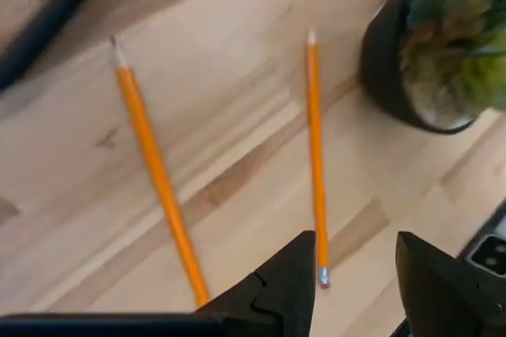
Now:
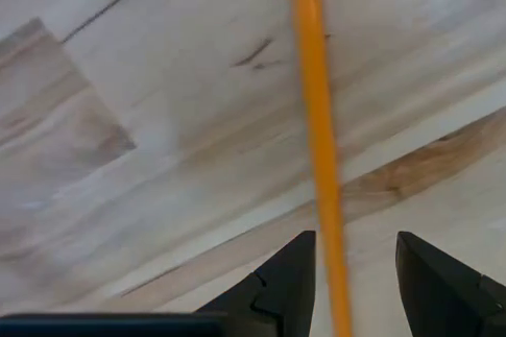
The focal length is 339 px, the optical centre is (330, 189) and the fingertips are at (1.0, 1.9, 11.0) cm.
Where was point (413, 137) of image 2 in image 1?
[212, 171]
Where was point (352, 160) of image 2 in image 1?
[182, 189]
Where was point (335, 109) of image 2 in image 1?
[165, 162]
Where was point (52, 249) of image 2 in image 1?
out of view
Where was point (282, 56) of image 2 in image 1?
[126, 138]
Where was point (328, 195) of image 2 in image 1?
[172, 212]
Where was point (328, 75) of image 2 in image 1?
[156, 145]
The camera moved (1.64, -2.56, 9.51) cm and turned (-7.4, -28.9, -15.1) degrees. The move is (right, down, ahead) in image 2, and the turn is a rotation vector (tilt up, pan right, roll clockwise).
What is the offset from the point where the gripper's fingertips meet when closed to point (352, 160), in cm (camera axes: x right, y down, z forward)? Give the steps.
In image 1: (182, 189)
Lens distortion: small
Corrected for the turn = (182, 189) rotated by (7.4, 28.9, 15.1) degrees = (370, 132)
Disparity in y = 132 - 160 = -28 px
Pixels from centre = 132 - 189 = -57 px
Depth = (focal length * move down - pixels from centre * move ahead) / disparity = (339 * (-2.56) - (-57) * 9.51) / (-28) = (-867.84 - (-542.07)) / (-28) = -325.77 / (-28) = 11.6 cm
Right of the camera = (x - centre x) * depth / focal length = (352 - 330) * 11.6 / 339 = 0.8 cm
Down from the camera = (y - centre y) * depth / focal length = (160 - 189) * 11.6 / 339 = -1.0 cm
Offset = (right, down, depth) - fingertips = (0.8, -1.0, 11.6) - (1.0, 1.9, 11.0) = (-0.2, -2.9, 0.6) cm
If I closed now, would that point be between the fingertips? no
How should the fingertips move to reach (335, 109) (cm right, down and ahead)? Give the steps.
In image 1: (165, 162)
Lens distortion: small, but the point shifts too little to triangulate reliably
Depth: about 11.0 cm
Right of the camera = (x - centre x) * depth / focal length = (335 - 330) * 11.0 / 339 = 0.2 cm
Down from the camera = (y - centre y) * depth / focal length = (109 - 189) * 11.0 / 339 = -2.6 cm
Offset = (right, down, depth) - fingertips = (0.2, -2.6, 11.0) - (1.0, 1.9, 11.0) = (-0.8, -4.5, 0.0) cm
If I closed now, would that point be between the fingertips? no
